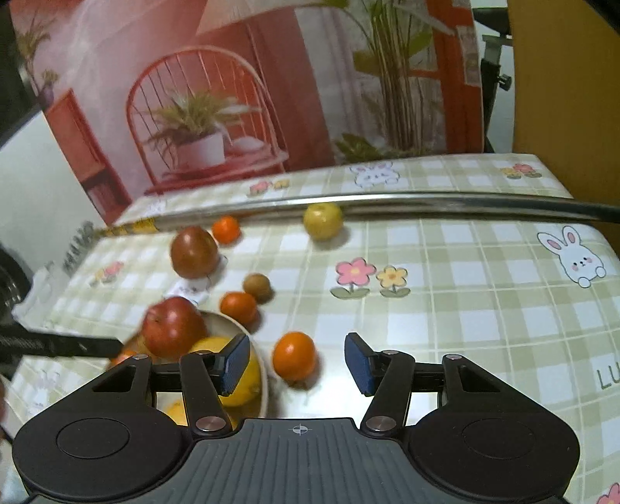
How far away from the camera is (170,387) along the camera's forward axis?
0.279 ft

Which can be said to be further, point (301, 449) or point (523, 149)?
point (523, 149)

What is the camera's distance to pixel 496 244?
0.268 m

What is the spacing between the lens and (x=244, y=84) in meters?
0.559

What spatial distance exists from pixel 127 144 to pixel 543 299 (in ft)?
3.137

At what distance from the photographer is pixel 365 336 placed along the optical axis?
243 millimetres

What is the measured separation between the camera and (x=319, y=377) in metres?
0.228

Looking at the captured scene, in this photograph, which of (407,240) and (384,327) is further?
(407,240)

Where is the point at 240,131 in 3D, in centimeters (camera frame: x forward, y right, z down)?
(65.1, -14.3, -34.4)

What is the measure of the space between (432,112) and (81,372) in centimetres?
81.3

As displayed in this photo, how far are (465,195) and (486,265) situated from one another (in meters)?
0.096

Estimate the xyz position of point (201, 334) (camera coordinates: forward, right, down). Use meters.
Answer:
(0.246, -0.086, 0.057)

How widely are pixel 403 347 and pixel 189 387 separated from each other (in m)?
0.196

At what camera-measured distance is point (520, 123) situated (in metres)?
0.374

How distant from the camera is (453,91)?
1.607ft

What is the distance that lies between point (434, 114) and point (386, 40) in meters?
0.202

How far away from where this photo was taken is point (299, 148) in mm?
675

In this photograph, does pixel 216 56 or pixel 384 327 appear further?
pixel 216 56

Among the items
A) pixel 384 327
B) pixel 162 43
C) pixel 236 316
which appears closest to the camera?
pixel 384 327

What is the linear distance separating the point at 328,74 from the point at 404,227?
1.409 feet

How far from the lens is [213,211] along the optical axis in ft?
1.403

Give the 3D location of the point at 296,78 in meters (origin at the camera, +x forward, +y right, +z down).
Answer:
(0.542, -0.004, -0.426)

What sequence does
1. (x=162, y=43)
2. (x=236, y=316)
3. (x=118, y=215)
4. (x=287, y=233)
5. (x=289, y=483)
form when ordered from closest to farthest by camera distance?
(x=289, y=483) < (x=236, y=316) < (x=287, y=233) < (x=162, y=43) < (x=118, y=215)
